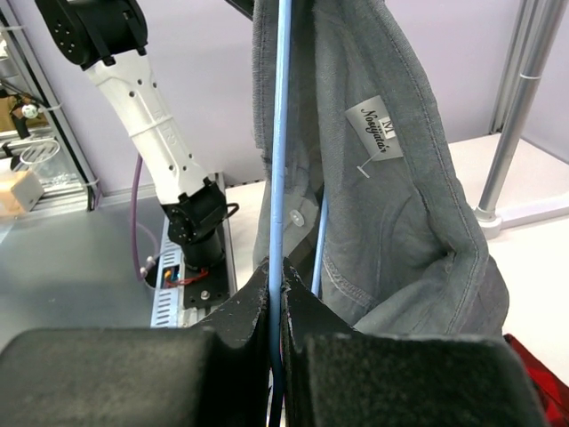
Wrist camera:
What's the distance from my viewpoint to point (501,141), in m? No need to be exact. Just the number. 0.48
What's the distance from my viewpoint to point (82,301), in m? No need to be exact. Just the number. 0.55
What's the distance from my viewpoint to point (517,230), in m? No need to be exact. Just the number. 0.58
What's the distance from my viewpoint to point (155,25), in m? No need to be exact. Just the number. 0.63
